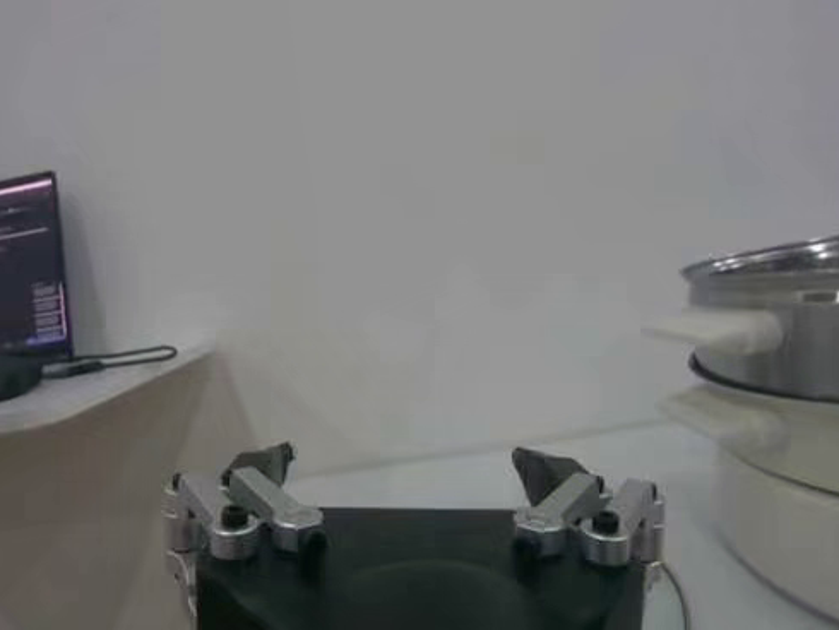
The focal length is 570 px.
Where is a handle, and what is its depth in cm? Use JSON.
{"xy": [735, 331], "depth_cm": 33.1}
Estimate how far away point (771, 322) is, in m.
0.325
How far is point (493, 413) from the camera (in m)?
0.742
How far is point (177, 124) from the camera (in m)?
0.746
